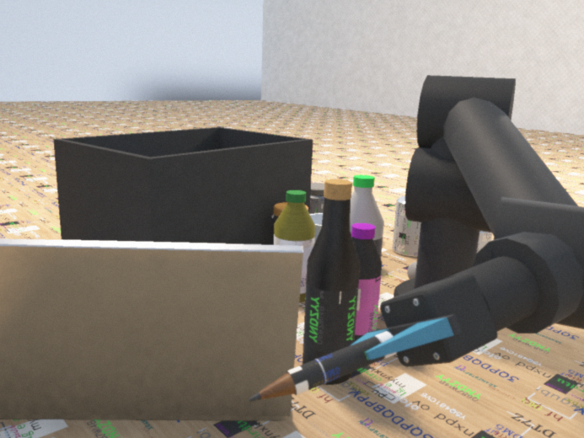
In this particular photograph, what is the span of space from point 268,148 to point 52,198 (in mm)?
752

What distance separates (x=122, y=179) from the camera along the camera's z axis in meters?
0.789

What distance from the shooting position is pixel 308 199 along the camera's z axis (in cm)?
105.4

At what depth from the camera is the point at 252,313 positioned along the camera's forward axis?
1.484ft

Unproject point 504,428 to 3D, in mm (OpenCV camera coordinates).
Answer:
(218, 215, 547)

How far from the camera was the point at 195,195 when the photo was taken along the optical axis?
2.691ft

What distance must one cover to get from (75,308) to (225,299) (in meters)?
0.125

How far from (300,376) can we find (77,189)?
66.2 centimetres

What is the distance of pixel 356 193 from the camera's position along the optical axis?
2.431 feet

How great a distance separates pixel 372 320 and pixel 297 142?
411 millimetres

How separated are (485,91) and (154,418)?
559 mm

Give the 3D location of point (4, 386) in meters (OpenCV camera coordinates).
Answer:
(-0.269, 0.157, 0.502)

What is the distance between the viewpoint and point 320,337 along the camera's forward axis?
598 millimetres

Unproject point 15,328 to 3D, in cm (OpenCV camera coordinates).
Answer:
(-23.6, 9.4, 45.7)

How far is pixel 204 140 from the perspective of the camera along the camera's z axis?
3.743 ft

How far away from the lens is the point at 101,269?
1.373 feet

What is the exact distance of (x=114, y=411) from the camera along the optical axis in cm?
53.0

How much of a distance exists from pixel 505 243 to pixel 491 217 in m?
0.104
